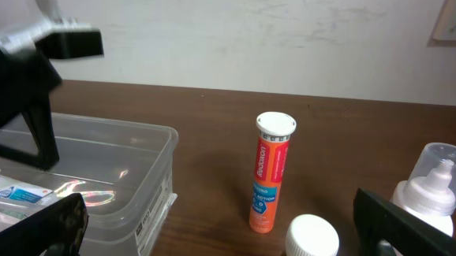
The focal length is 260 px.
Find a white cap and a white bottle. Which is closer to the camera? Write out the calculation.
White cap: pixel (311, 236), depth ≈ 15.1 cm
White bottle: pixel (427, 195), depth ≈ 18.1 cm
Depths: 15.1 < 18.1
Closer to the camera: white cap
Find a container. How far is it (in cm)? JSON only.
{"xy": [276, 124], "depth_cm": 22.0}
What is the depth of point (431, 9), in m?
0.47
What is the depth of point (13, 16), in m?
0.62
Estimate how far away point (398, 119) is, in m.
0.50
